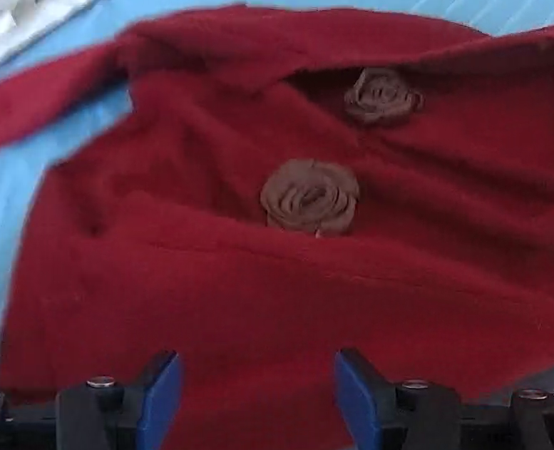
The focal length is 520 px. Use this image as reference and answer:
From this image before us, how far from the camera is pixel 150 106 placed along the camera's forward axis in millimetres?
316

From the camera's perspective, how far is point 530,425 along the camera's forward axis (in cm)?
7.8

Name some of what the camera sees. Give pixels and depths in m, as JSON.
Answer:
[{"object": "red cardigan", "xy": [405, 262], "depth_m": 0.200}]

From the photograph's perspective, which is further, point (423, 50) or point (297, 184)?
point (423, 50)

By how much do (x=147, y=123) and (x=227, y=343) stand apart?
0.16 metres

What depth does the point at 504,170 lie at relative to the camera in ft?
0.76

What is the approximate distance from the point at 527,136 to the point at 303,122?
0.386ft

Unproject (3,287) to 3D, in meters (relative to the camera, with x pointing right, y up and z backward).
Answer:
(-0.157, -0.035, -0.277)

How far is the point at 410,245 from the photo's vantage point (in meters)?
0.22

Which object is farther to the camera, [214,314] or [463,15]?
[463,15]

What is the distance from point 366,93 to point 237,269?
0.13 m

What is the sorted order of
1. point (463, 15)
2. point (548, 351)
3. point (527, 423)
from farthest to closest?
point (463, 15)
point (548, 351)
point (527, 423)

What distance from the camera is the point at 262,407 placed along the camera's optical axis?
177 millimetres

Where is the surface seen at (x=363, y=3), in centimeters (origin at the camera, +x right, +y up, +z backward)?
(6.9, 17.4, -39.2)

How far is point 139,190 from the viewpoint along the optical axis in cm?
26.5

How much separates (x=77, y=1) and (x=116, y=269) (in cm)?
41.9

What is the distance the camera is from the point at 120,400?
9.5 cm

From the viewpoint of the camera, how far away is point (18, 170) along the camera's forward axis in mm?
342
